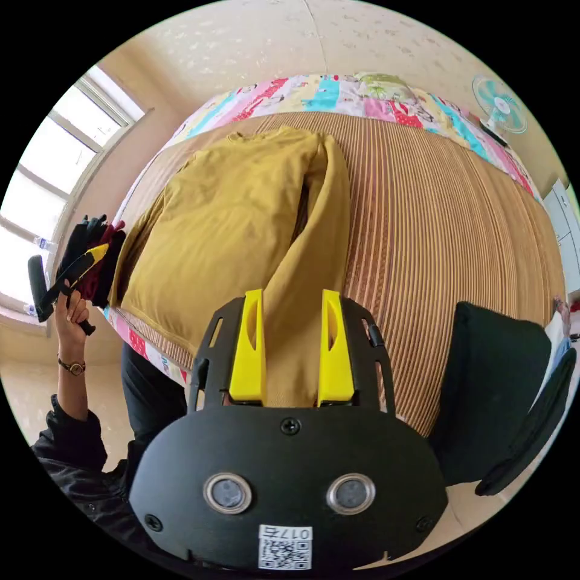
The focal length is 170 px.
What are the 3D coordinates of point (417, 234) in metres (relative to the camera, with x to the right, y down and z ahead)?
(0.227, -0.114, 0.246)

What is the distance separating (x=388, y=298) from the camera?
0.785 feet

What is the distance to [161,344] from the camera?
1.040ft

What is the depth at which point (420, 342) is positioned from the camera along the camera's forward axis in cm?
21.5

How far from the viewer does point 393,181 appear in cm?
27.5

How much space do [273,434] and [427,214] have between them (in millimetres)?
399

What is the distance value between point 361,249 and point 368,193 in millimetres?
132

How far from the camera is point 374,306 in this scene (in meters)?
0.24

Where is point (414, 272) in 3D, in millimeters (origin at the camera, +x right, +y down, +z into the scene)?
(202, -40, 236)

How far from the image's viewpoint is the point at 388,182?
0.28m

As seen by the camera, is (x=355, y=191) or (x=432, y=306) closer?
(x=432, y=306)

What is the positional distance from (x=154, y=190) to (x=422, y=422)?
3.449 feet

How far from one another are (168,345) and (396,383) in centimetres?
44.5

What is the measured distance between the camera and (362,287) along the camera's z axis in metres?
0.25

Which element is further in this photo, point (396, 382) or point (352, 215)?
point (352, 215)

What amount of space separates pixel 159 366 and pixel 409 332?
0.53 metres

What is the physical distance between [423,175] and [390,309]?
1.113 feet

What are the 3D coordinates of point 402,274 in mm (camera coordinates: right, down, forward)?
(180, -37, 241)

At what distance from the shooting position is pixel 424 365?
206mm

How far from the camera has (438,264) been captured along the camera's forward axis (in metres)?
0.23
